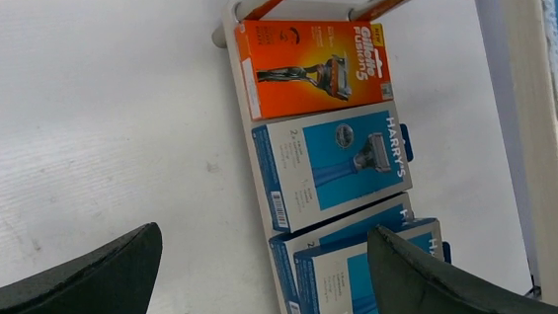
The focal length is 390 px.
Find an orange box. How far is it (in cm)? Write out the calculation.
Location: (303, 66)
Edges: (308, 22), (320, 110)
Size in pixels = sqrt((320 - 308)^2 + (110 - 22)^2) = 89 px
True size ≈ 9.7 cm
Distance = focal length * true size / size in pixels = 390 * 9.7 / 89 = 42.5 cm
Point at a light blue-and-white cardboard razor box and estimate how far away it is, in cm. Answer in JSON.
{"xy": [393, 211], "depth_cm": 46.8}
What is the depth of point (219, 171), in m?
0.463
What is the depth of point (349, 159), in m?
0.436
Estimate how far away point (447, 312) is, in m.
0.080
